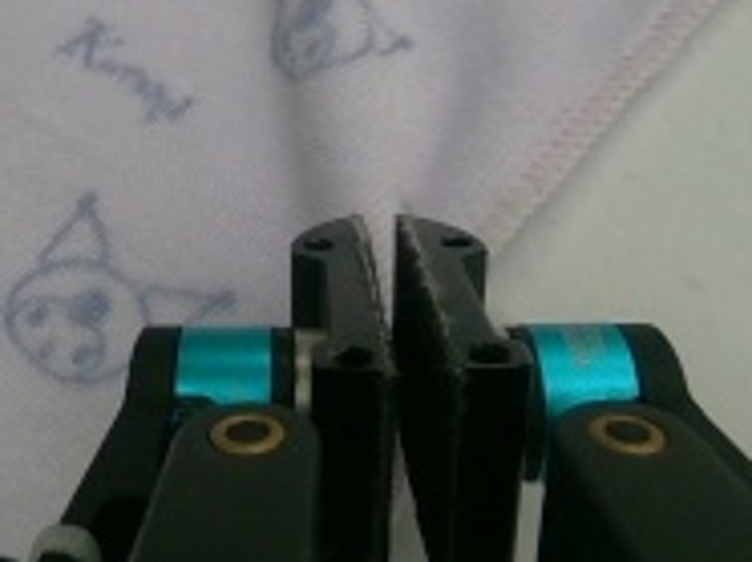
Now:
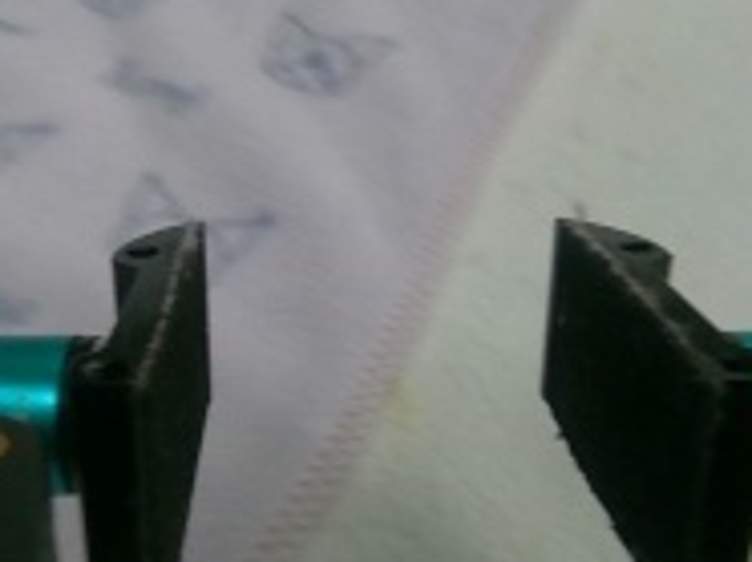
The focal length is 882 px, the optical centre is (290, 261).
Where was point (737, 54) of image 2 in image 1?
out of view
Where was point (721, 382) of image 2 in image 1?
on the gripper
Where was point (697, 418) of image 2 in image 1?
on the gripper
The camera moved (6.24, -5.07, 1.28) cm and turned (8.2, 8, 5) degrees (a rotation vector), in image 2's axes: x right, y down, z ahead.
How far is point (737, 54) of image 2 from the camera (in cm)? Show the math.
In image 1: out of view, so can't triangulate
Depth ≈ 19.7 cm
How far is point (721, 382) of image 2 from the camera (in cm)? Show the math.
In image 1: it moves with the camera, so can't triangulate
Depth ≈ 6.9 cm
